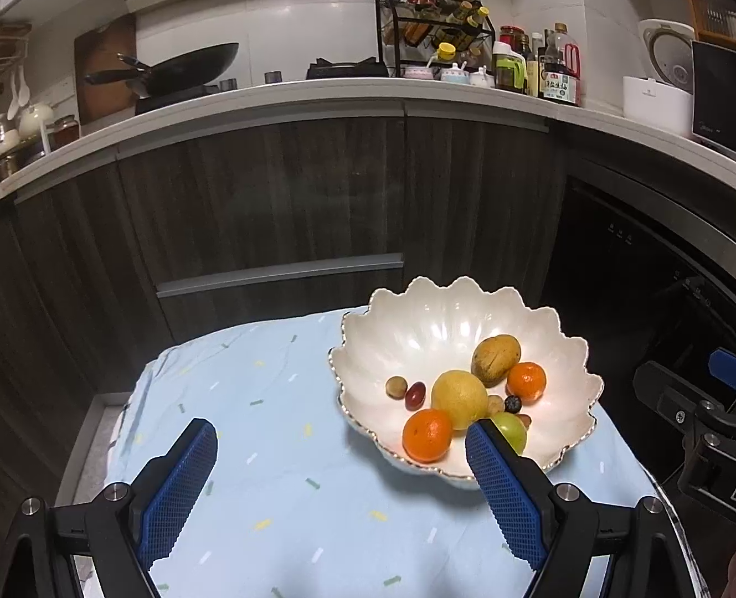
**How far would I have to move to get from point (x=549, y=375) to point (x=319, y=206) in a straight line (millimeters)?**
527 millimeters

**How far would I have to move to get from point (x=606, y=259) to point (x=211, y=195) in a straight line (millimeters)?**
835 millimeters

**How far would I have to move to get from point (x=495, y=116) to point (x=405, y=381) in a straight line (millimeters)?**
607 millimeters

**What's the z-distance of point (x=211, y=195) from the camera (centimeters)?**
61.2 centimeters

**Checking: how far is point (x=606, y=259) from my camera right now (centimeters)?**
60.3 centimeters

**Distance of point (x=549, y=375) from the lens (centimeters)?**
35.3 centimeters

